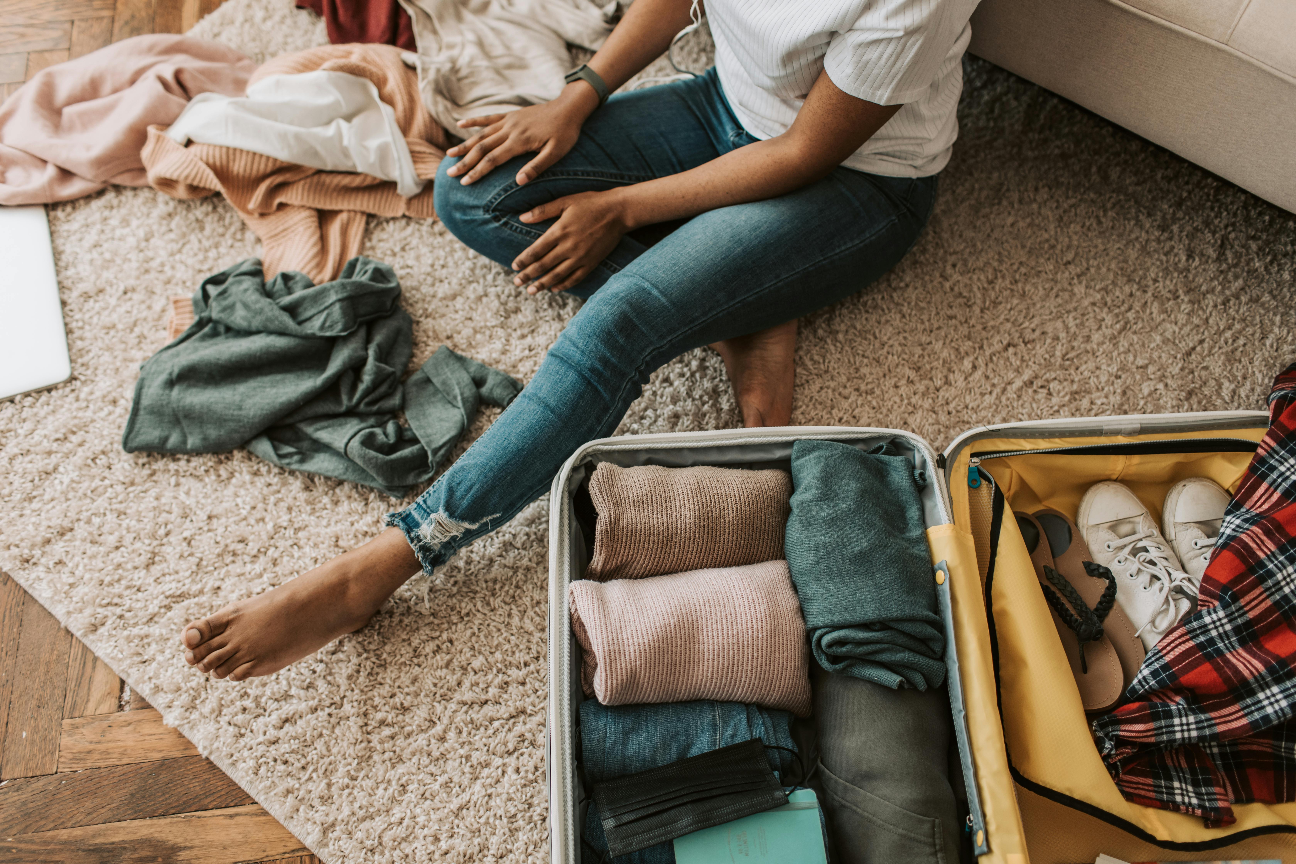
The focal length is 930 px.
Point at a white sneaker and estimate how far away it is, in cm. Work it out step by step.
Location: (1136, 560)
Endpoints: (1095, 483), (1172, 626)
Apparent span = √((1172 − 1095)² + (626 − 483)²) = 162 px
Actual span ≈ 18.3 cm
Depth = focal length × actual span ÷ apparent span = 930 × 18.3 ÷ 162 = 105.1 cm
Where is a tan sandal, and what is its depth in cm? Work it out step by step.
Location: (1076, 624)
Endpoints: (1024, 513), (1112, 705)
Apparent span = √((1112 − 1024)² + (705 − 513)²) = 211 px
Actual span ≈ 22.6 cm
Depth = focal length × actual span ÷ apparent span = 930 × 22.6 ÷ 211 = 99.6 cm
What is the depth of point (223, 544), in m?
1.190
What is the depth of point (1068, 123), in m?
1.415
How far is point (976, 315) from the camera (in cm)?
130.9
